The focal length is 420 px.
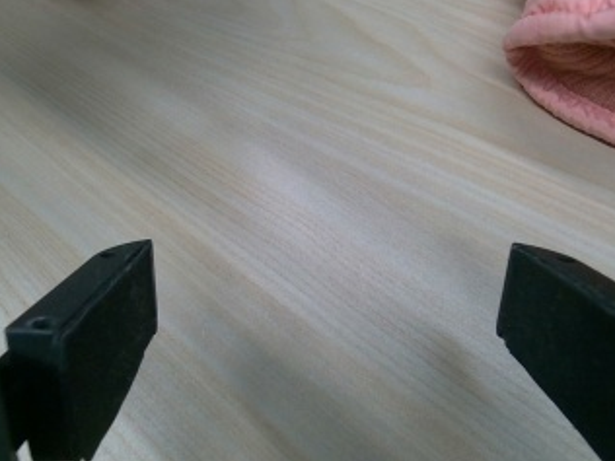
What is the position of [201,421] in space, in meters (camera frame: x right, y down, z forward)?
(-0.029, 0.052, 0.113)

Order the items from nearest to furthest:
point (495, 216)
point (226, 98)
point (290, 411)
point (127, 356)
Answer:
point (127, 356)
point (290, 411)
point (495, 216)
point (226, 98)

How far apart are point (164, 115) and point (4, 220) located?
7.0 cm

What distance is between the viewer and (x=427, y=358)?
0.119 metres

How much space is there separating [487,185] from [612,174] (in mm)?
41

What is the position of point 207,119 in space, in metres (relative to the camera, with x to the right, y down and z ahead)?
(-0.040, -0.044, 0.165)

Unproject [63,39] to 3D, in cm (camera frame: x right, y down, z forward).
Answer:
(-11.6, -9.0, 19.3)

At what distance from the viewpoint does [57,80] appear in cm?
17.9

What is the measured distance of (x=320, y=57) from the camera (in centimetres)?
17.8

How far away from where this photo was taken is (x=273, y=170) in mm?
152

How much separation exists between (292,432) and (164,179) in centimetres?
9.6

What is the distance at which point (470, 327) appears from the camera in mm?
123

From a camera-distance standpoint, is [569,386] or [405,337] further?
[405,337]

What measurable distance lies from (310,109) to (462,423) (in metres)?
0.117

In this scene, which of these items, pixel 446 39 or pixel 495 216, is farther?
pixel 446 39

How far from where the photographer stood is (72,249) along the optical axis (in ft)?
0.459

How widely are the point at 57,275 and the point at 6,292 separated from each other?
0.67 inches

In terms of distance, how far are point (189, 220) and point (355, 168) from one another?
0.060 meters

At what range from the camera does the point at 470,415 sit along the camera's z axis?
11.2 centimetres

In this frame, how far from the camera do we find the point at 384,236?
0.138 m

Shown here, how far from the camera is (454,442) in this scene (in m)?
0.109

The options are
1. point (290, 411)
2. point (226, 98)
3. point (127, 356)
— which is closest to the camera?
point (127, 356)
